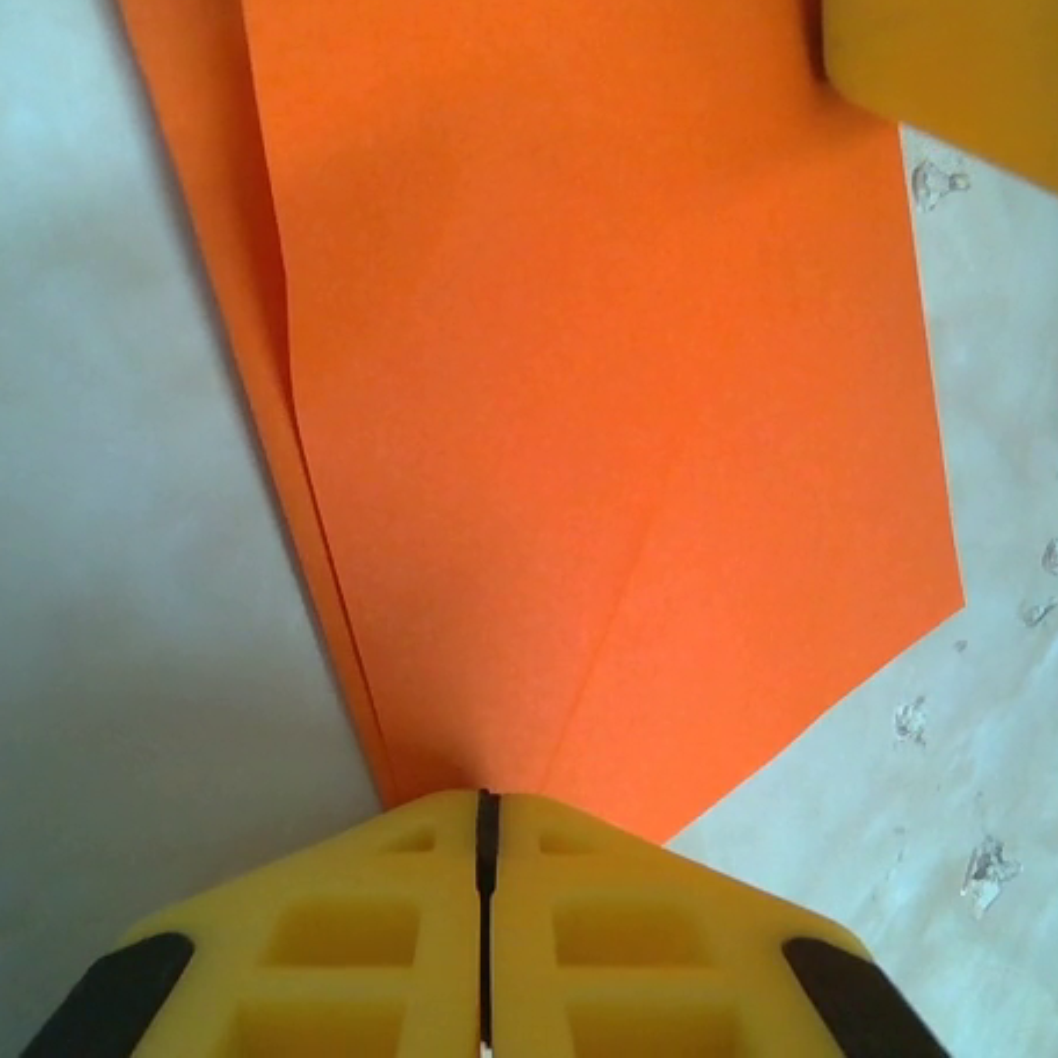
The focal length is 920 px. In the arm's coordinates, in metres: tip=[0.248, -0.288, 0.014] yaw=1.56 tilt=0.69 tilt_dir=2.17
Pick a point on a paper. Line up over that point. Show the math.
Paper: pixel (611, 363)
Where the gripper would land: (475, 835)
Offset right in the picture: about 0.015 m
Offset up in the picture: about 0.049 m
Picture right, in the arm's axes = (cos(yaw), sin(yaw)) = (cos(1.56), sin(1.56)) = (0.011, 1.000)
Picture up, in the arm's axes = (-sin(yaw), cos(yaw)) = (-1.000, 0.011)
Move = offset right * picture right + offset up * picture up = 0.015 * (0.011, 1.000) + 0.049 * (-1.000, 0.011) = (-0.049, 0.016) m
New position = tip + move = (0.248, -0.288) + (-0.049, 0.016) = (0.199, -0.272) m
Distance to move = sqrt((-0.049)^2 + 0.016^2) = 0.052 m
Lined up already (within 0.02 m)? 0.052 >= 0.02, so no
